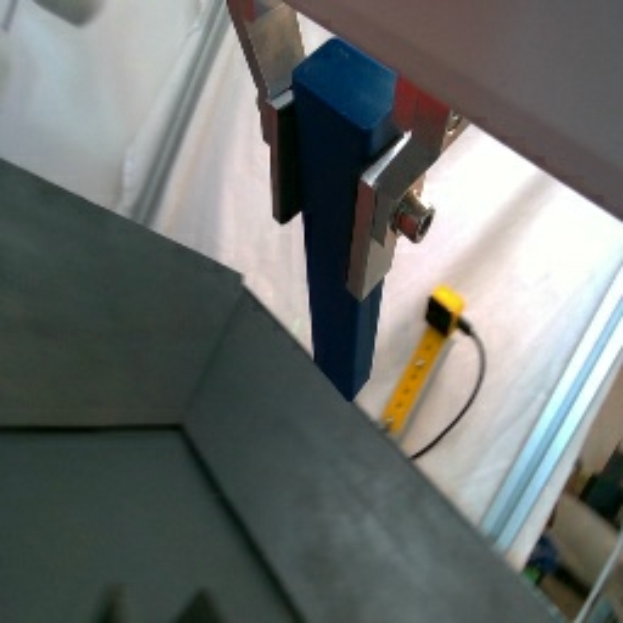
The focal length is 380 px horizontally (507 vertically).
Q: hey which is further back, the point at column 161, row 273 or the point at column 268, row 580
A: The point at column 161, row 273
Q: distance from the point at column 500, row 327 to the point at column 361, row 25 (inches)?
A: 23 inches
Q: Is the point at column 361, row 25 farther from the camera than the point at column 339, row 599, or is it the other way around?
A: The point at column 339, row 599
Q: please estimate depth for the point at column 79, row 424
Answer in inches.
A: 17 inches
